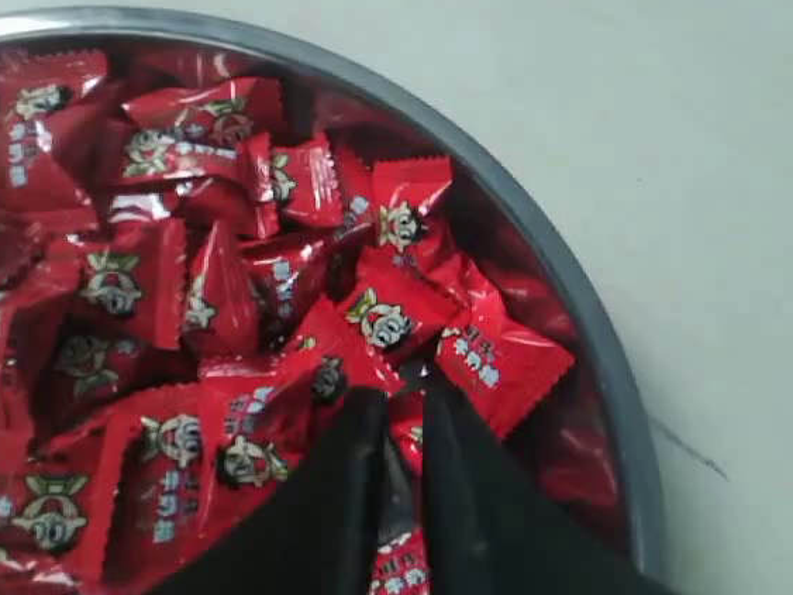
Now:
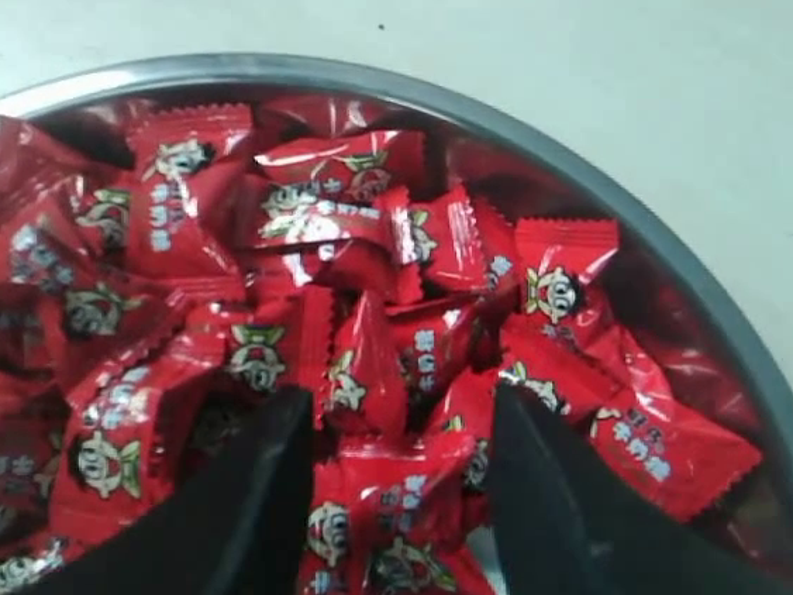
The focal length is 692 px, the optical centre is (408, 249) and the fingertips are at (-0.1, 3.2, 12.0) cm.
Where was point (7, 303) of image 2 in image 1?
out of view
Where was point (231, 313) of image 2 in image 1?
[88, 243]
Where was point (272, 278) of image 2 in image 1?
[132, 213]
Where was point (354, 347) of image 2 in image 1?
[204, 273]
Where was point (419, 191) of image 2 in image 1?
[281, 136]
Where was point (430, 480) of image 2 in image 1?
[276, 390]
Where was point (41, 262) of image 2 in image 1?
out of view
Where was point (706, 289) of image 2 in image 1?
[530, 217]
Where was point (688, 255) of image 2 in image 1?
[515, 187]
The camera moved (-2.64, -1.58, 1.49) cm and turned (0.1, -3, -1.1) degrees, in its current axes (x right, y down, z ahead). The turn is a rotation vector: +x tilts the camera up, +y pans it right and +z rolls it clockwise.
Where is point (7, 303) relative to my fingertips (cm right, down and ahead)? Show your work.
Same point in image 1: out of view, so can't triangulate
Estimated depth ≈ 13.6 cm
Right of the camera = (x − centre x) × depth ÷ focal length = (7 − 408) × 13.6 ÷ 692 = -7.9 cm
Down from the camera = (y − centre y) × depth ÷ focal length = (303 − 249) × 13.6 ÷ 692 = 1.1 cm
Offset = (right, down, depth) − fingertips = (-7.9, 1.1, 13.6) − (-0.1, 3.2, 12.0) = (-7.8, -2.1, 1.6) cm
Would closing now pinch that exact spot? no
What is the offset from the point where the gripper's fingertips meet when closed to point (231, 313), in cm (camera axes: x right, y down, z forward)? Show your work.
Same point in image 1: (88, 243)
Lens distortion: small
Corrected for the turn = (88, 243) rotated by (-0.1, 3, 1.1) degrees = (131, 239)
Parallax in x = 131 − 231 = -100 px
Pixels from centre = 131 − 408 = -277 px
Depth = (focal length × move right − pixels from centre × move ahead) ÷ parallax = (692 × (-2.64) − (-277) × 1.49) ÷ (-100) = (-1826.88 − (-412.73)) ÷ (-100) = -1414.15 ÷ (-100) = 14.1 cm
Right of the camera = (x − centre x) × depth ÷ focal length = (231 − 408) × 14.1 ÷ 692 = -3.6 cm
Down from the camera = (y − centre y) × depth ÷ focal length = (313 − 249) × 14.1 ÷ 692 = 1.3 cm
Offset = (right, down, depth) − fingertips = (-3.6, 1.3, 14.1) − (-0.1, 3.2, 12.0) = (-3.5, -1.9, 2.1) cm
Would closing now pinch that exact spot? no
